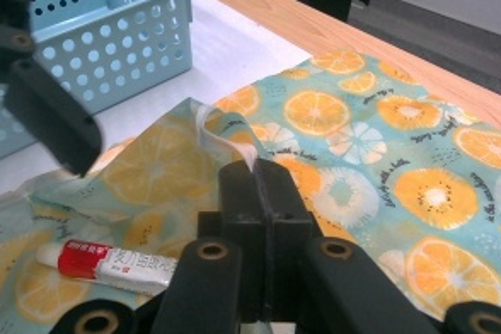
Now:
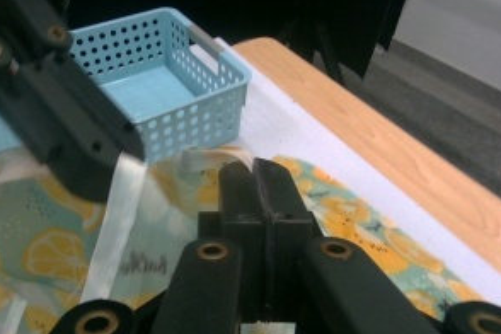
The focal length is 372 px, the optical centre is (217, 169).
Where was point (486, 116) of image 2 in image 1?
[477, 60]
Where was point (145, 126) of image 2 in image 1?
[60, 48]
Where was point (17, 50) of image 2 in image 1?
moved
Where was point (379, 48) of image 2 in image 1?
[358, 4]
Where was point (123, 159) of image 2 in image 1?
moved
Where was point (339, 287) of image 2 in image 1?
on the gripper
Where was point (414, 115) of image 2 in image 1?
hidden
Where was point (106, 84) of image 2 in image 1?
[36, 31]
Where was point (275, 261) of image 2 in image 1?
on the gripper
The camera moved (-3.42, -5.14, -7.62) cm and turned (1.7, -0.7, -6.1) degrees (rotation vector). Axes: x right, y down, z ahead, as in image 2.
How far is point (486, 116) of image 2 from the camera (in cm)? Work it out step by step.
In image 1: (477, 60)
Lens distortion: small
With the camera's turn undone = (477, 60) rotated by (-1.7, 0.7, 6.1) degrees = (492, 99)
Disparity in y = 99 − 116 = -17 px
Pixels from centre = 99 − 169 = -70 px
Depth = (focal length × move down − pixels from centre × move ahead) ÷ disparity = (372 × (-5.14) − (-70) × (-7.62)) ÷ (-17) = (-1912.08 − 533.4) ÷ (-17) = -2445.48 ÷ (-17) = 143.9 cm
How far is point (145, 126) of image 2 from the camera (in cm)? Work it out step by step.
In image 1: (60, 48)
Lens distortion: small
With the camera's turn undone = (60, 48) rotated by (-1.7, 0.7, 6.1) degrees = (80, 45)
Disparity in y = 45 − 126 = -81 px
Pixels from centre = 45 − 169 = -124 px
Depth = (focal length × move down − pixels from centre × move ahead) ÷ disparity = (372 × (-5.14) − (-124) × (-7.62)) ÷ (-81) = (-1912.08 − 944.88) ÷ (-81) = -2856.96 ÷ (-81) = 35.3 cm
